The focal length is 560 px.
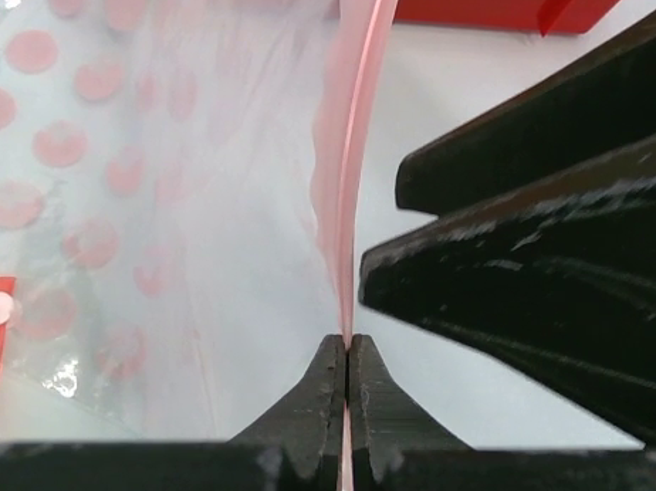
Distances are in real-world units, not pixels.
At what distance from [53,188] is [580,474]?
0.946 ft

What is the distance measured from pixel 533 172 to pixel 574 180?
0.049 m

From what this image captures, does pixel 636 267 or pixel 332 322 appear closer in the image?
pixel 636 267

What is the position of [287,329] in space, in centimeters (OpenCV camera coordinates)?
(-2.1, 4.2, 27.2)

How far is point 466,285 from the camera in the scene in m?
0.093

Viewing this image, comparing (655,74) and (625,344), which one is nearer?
(625,344)

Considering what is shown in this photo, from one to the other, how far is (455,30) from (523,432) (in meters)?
0.255

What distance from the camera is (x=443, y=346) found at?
0.935ft

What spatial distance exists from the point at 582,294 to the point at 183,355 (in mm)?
208

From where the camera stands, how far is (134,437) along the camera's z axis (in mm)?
241

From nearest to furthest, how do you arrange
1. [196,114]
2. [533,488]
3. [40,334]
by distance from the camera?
1. [533,488]
2. [40,334]
3. [196,114]

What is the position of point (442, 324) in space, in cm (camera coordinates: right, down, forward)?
(2.1, 1.5, 10.0)

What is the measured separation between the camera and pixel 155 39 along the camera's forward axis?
0.312 metres

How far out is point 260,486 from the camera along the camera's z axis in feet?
0.104

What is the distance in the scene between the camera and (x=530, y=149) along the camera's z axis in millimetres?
125

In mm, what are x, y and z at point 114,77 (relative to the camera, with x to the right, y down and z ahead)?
(-114, -89, 301)

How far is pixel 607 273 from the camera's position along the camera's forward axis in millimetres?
83

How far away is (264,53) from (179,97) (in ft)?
0.186

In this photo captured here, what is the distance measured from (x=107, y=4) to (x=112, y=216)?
12.7 centimetres

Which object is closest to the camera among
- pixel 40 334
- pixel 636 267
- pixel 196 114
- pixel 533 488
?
pixel 533 488

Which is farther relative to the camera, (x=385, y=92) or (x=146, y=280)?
(x=385, y=92)

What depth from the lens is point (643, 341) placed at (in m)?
0.087

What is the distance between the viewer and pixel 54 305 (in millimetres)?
254
